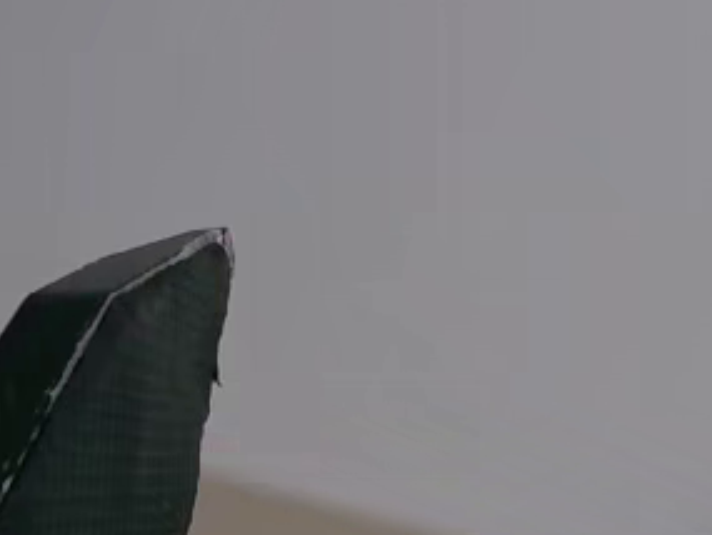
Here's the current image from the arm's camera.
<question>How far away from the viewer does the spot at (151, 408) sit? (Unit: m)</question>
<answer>The estimated depth of the spot at (151, 408) from the camera is 0.085 m.</answer>
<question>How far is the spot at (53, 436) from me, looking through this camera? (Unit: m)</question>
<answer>The photo places the spot at (53, 436) at a depth of 0.067 m.</answer>
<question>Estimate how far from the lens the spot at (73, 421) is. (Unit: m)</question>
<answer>The z-distance from the camera to the spot at (73, 421) is 0.070 m.</answer>
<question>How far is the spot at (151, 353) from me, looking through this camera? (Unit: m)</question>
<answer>Along the camera's viewing axis, the spot at (151, 353) is 0.085 m out.</answer>
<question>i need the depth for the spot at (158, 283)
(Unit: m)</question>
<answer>The spot at (158, 283) is at a depth of 0.088 m.</answer>
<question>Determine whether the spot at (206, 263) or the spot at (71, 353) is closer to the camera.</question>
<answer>Measured from the camera, the closer of the spot at (206, 263) and the spot at (71, 353) is the spot at (71, 353).</answer>
